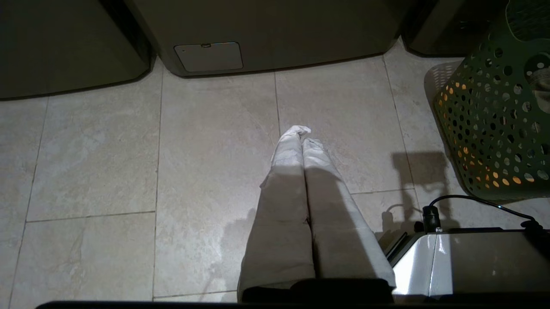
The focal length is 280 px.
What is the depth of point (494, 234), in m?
0.436
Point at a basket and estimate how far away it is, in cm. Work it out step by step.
Location: (494, 129)
Opposite edges: (489, 32), (489, 201)
Apparent size = 201 − 32 = 169 px
Physical size ≈ 36.5 cm
Depth = focal length × physical size ÷ apparent size = 280 × 36.5 ÷ 169 = 60.5 cm
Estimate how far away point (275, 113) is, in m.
0.763
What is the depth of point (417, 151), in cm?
73.5
